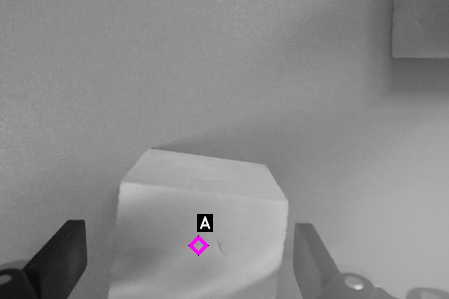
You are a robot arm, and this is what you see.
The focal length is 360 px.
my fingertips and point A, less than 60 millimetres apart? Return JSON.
{"estimate": true}
